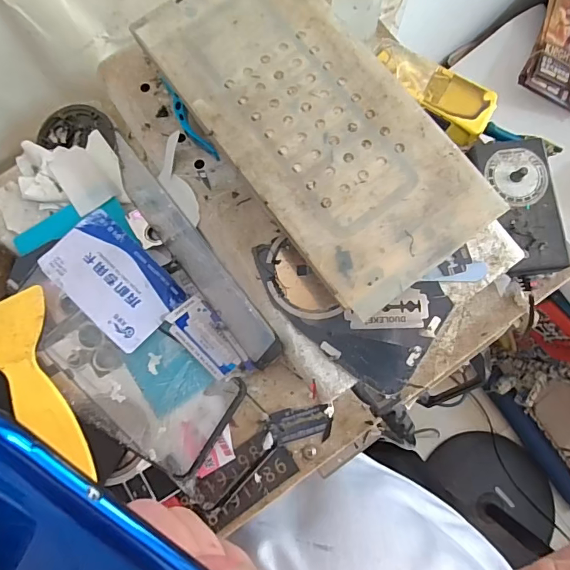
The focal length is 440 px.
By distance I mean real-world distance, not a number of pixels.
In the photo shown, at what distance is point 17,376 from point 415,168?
0.859ft

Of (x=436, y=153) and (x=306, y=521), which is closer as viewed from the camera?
(x=436, y=153)

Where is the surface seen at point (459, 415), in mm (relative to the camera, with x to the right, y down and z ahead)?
(501, 371, 1252)

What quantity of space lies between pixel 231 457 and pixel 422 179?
0.215m

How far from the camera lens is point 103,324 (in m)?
0.282

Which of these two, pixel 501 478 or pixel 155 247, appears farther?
pixel 501 478

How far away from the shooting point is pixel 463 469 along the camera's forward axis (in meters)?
1.246

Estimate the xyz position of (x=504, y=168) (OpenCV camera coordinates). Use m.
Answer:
(0.146, -0.077, 0.280)

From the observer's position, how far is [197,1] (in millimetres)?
200

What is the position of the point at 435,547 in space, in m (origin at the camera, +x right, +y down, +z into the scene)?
(0.114, 0.197, 0.338)

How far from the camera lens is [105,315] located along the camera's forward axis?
0.927ft

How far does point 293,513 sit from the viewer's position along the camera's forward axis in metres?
0.355

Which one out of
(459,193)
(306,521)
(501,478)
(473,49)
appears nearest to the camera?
(459,193)

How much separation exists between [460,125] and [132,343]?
0.864 ft

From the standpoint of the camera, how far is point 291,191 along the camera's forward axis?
7.27 inches

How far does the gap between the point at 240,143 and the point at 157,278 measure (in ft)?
0.449

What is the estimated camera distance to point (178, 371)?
0.293 meters

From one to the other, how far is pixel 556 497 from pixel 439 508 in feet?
3.420

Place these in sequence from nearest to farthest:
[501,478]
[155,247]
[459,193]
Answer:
[459,193], [155,247], [501,478]

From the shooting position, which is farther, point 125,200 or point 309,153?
point 125,200

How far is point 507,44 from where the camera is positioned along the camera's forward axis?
0.747 metres

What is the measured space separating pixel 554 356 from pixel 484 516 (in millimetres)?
473

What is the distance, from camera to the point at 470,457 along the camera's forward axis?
4.058 ft
